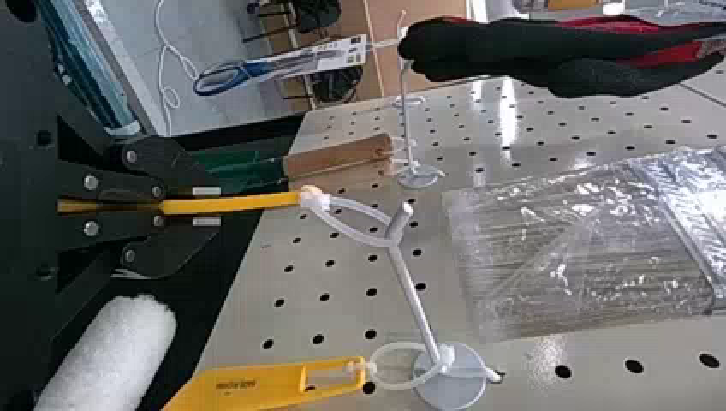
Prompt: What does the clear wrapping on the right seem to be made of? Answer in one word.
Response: Plastic

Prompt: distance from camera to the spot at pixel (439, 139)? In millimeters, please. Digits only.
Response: 362

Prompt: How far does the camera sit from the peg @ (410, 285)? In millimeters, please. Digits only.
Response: 132

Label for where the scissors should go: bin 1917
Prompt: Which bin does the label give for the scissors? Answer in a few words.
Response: Bin 1917

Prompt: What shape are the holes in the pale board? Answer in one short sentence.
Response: The holes are round.

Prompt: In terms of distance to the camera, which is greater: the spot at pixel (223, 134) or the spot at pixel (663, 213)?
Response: spot at pixel (223, 134)

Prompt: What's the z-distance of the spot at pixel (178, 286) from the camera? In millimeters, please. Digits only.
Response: 270

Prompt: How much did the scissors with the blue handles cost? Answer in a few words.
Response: Can't tell from the photo.

